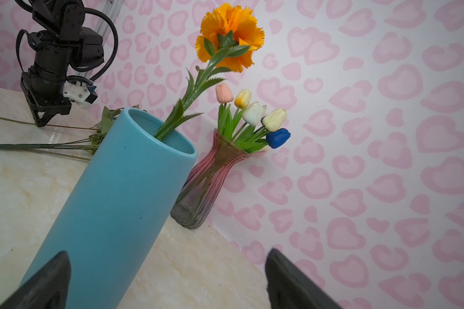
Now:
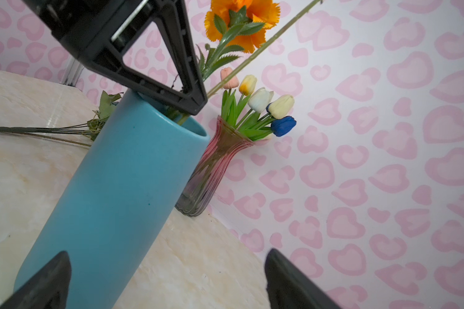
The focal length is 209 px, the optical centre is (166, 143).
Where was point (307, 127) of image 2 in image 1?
[302, 139]
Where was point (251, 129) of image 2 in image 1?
[246, 141]
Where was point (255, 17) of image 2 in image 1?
[241, 40]
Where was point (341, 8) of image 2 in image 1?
[330, 24]
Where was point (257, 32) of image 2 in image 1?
[244, 54]
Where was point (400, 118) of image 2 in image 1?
[393, 128]
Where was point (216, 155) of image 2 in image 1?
[213, 167]
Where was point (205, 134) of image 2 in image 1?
[193, 151]
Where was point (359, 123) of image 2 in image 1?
[354, 134]
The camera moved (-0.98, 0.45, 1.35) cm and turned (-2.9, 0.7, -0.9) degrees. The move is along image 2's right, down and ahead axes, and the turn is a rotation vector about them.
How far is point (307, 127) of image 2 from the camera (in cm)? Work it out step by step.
Match in image 1: (302, 139)
Lens distortion: small
Without the rotation = (302, 139) rotated by (2.9, -0.7, 0.9) degrees = (299, 131)
Disparity in x = 299 - 307 = -8 px, too small to triangulate
Depth ~ 50.9 cm
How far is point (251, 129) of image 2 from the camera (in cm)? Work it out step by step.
Match in image 1: (246, 141)
Lens distortion: small
Without the rotation = (246, 141) rotated by (2.9, -0.7, 0.9) degrees = (243, 132)
Disparity in x = 243 - 251 = -8 px, too small to triangulate
Depth ~ 42.4 cm
